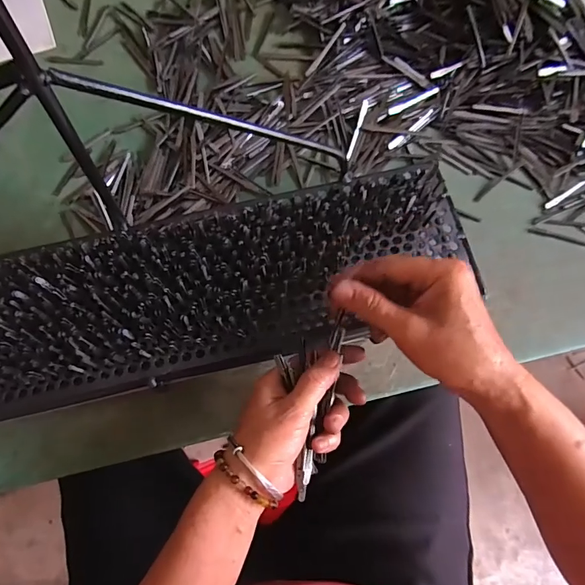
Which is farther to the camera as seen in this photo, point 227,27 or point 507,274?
point 227,27

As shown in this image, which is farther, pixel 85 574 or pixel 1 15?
pixel 85 574

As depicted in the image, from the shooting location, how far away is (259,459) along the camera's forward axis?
0.28 metres

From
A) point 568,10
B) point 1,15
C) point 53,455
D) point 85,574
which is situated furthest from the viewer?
point 568,10

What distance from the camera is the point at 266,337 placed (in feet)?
1.19

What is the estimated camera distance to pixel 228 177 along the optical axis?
468mm

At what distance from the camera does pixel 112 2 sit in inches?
21.43

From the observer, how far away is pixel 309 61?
0.53m

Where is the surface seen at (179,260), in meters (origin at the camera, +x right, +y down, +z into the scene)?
(-0.098, -0.025, 0.350)

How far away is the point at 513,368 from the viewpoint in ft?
0.90

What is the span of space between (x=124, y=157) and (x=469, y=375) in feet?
1.34

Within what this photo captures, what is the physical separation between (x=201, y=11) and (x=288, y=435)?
0.52 m

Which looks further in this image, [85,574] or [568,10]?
[568,10]

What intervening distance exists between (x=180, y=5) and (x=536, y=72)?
41.2 centimetres

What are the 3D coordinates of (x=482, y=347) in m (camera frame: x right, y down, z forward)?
(0.116, 0.036, 0.272)

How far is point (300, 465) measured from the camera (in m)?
0.30

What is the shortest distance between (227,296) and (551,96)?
423 mm

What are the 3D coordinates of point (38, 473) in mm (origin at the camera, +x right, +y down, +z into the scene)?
(-242, 173, 352)

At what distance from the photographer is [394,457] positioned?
0.45 metres

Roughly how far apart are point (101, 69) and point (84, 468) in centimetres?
46.2

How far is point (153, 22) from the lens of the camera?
0.53 m

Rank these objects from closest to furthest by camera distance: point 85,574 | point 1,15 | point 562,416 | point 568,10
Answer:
point 1,15 < point 562,416 < point 85,574 < point 568,10

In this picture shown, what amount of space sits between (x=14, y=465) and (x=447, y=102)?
0.59 m
